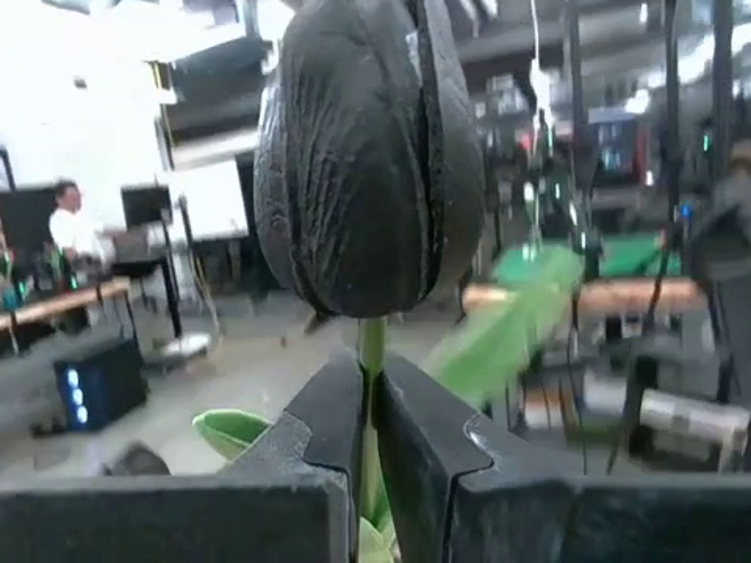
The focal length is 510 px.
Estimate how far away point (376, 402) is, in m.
0.091
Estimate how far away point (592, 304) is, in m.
1.561
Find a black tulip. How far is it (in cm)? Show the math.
Pixel: (363, 157)
Endpoints: (255, 159), (482, 159)
Span in the image = 482 - 255 = 227 px
True span ≈ 3.7 cm
Distance = focal length · true span / span in the image = 510 · 3.7 / 227 = 8.3 cm
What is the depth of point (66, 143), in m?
4.077
